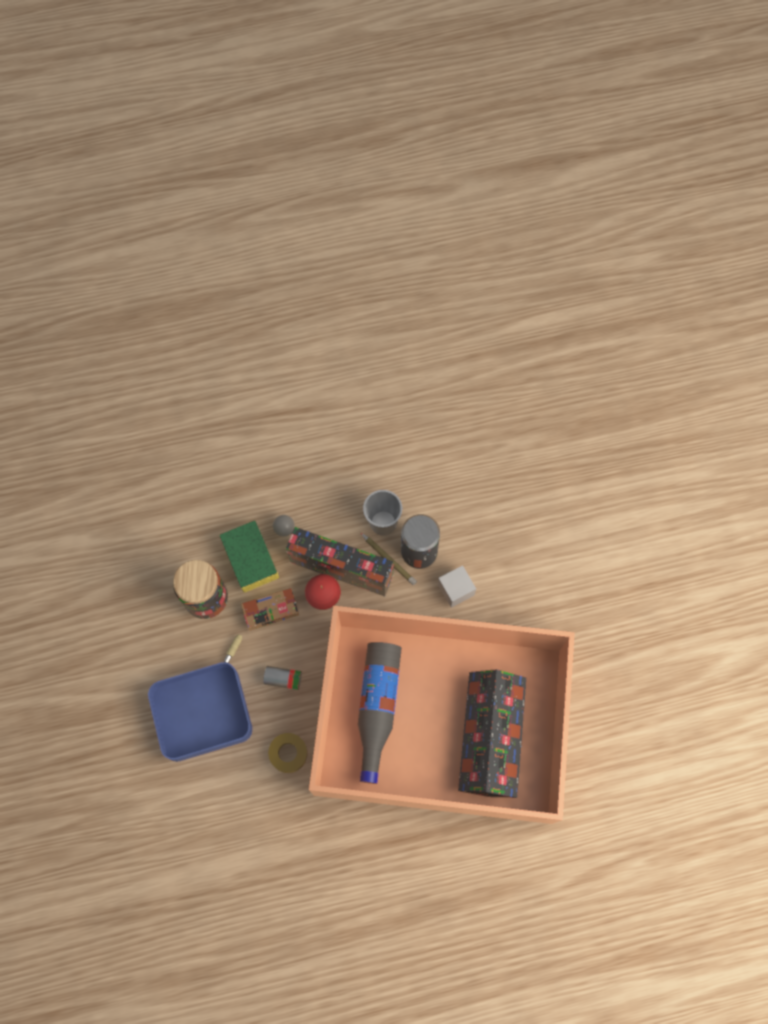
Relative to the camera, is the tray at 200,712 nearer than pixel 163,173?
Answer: Yes
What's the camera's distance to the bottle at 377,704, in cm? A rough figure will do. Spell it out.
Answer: One hundred eighty-eight centimetres
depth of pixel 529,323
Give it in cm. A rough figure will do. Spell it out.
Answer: Two hundred seventeen centimetres
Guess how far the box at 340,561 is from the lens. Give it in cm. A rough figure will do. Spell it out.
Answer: One hundred ninety-three centimetres
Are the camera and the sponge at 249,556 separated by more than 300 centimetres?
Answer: No
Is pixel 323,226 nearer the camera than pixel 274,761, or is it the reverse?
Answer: Pixel 274,761
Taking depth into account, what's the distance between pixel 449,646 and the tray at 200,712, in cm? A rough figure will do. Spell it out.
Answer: Forty-four centimetres
